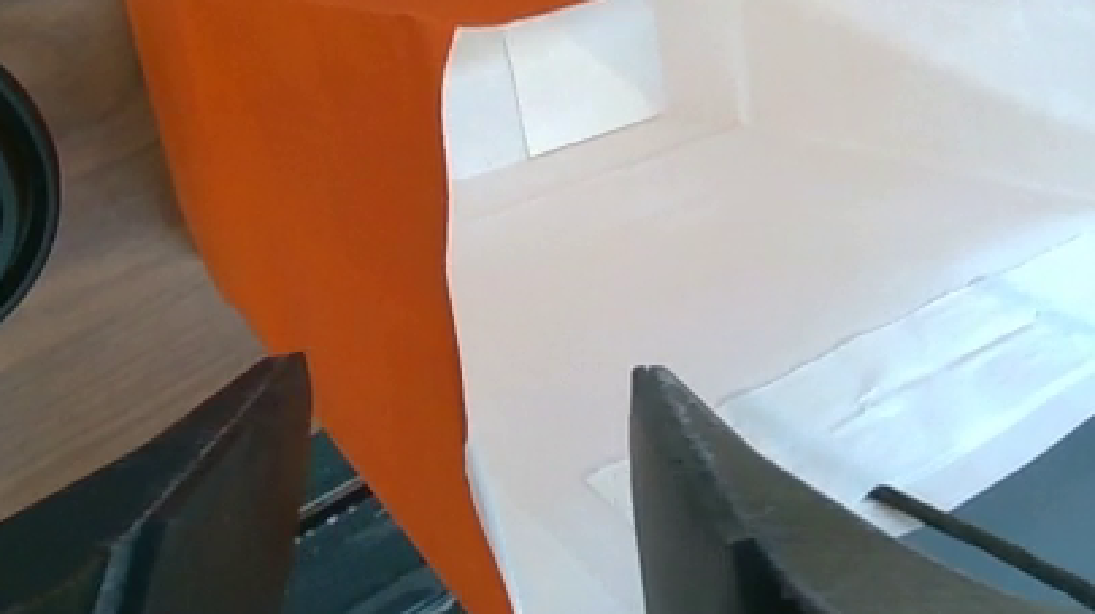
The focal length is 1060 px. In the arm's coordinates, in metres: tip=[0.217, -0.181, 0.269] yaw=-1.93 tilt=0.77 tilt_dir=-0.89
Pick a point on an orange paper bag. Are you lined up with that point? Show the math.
Orange paper bag: at (317, 152)
Spot straight below the gripper: (398, 308)
Gap right in the picture ≈ -0.005 m
Gap up in the picture ≈ 0.022 m
Picture right, in the arm's axes = (cos(yaw), sin(yaw)) = (cos(-1.93), sin(-1.93)) = (-0.352, -0.936)
Picture up, in the arm's axes = (-sin(yaw), cos(yaw)) = (0.936, -0.352)
Move = gap right × picture right + gap up × picture up = -0.005 × (-0.352, -0.936) + 0.022 × (0.936, -0.352) = (0.022, -0.003) m
New position = tip + move = (0.217, -0.181) + (0.022, -0.003) = (0.239, -0.184) m
Distance to move = √(0.022² + (-0.003)²) = 0.022 m
Lined up (within 0.02 m)? 0.022 ≥ 0.02, so no
